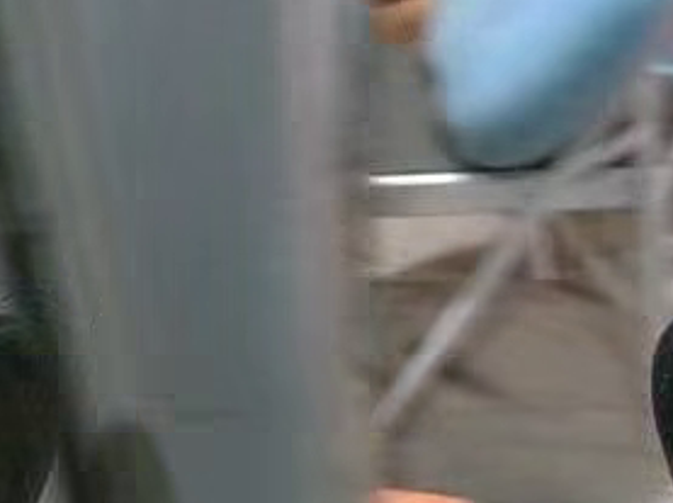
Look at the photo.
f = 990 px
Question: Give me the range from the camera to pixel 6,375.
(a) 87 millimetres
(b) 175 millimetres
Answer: (a) 87 millimetres

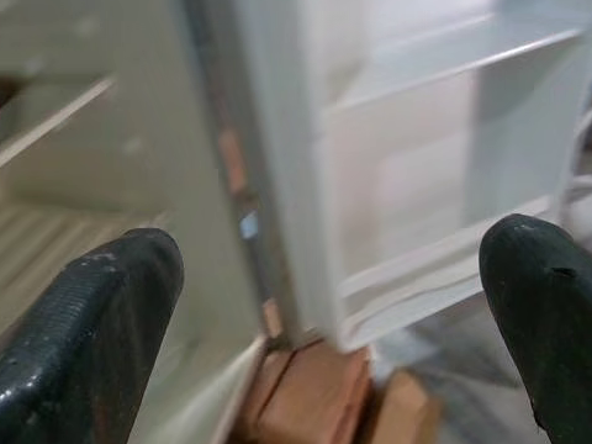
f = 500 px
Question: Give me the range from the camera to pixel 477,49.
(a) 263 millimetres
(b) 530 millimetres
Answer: (b) 530 millimetres

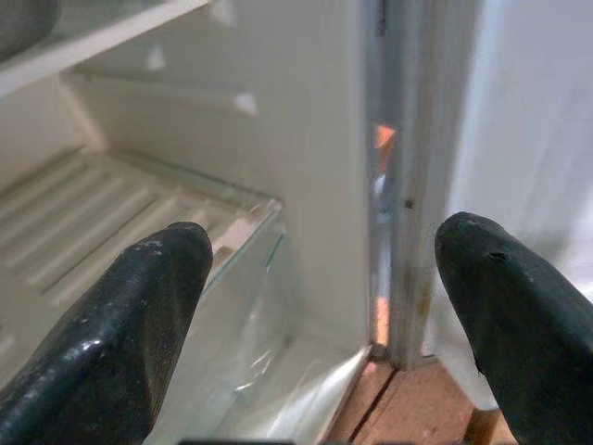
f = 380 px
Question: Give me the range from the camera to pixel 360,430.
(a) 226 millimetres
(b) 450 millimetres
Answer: (b) 450 millimetres

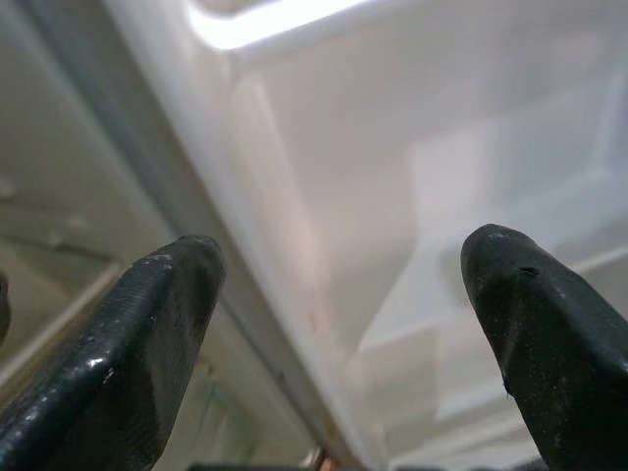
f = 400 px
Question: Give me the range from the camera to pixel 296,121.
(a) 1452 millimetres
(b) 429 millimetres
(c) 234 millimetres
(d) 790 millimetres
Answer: (c) 234 millimetres

